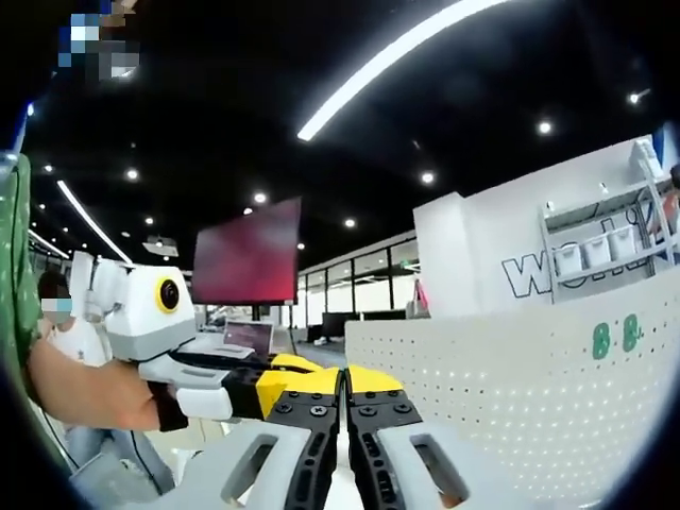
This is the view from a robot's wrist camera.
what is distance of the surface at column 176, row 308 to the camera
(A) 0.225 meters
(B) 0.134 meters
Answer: (B)
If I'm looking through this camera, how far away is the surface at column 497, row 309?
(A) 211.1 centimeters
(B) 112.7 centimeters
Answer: (A)
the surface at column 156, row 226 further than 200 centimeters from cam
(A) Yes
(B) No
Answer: (A)
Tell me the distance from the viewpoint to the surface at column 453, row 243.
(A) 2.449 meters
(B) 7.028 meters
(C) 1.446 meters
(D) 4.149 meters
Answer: (A)
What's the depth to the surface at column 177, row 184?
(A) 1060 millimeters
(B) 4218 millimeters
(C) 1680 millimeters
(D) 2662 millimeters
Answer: (D)
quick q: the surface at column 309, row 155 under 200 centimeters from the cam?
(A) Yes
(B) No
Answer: (B)
